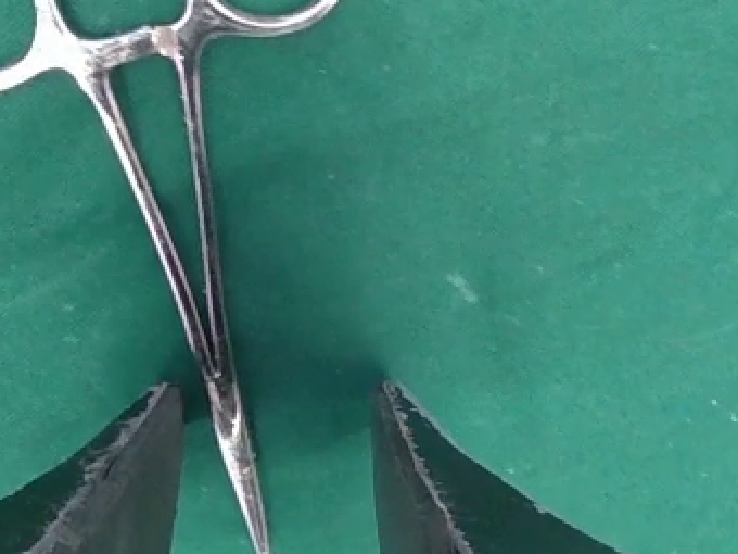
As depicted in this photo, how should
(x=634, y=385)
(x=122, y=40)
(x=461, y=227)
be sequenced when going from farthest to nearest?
(x=634, y=385), (x=461, y=227), (x=122, y=40)

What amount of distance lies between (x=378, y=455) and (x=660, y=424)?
65 millimetres

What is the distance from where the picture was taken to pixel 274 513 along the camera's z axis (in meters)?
0.164

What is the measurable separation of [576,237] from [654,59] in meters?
0.031

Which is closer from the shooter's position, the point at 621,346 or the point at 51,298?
the point at 51,298

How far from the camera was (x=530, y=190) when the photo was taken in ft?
0.456

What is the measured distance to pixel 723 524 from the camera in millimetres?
184

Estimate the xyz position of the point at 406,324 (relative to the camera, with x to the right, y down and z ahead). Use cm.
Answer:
(0.6, 0.8, 14.8)

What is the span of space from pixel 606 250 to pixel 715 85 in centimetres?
3.2

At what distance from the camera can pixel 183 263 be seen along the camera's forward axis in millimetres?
135

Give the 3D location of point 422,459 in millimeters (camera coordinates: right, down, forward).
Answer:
(6, 23, 106)

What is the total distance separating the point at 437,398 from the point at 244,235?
48mm

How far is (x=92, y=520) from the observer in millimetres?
86

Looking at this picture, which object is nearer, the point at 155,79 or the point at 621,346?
the point at 155,79

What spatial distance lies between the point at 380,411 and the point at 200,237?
0.129 ft

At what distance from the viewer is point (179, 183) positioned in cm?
12.9

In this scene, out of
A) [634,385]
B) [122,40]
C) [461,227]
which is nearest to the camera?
[122,40]

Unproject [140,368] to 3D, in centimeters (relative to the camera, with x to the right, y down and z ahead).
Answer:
(-3.9, 1.6, 14.4)

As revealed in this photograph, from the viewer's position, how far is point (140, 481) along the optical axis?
105 millimetres

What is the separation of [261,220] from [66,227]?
3.1 cm

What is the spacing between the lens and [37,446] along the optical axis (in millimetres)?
148

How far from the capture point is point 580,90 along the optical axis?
0.434 ft
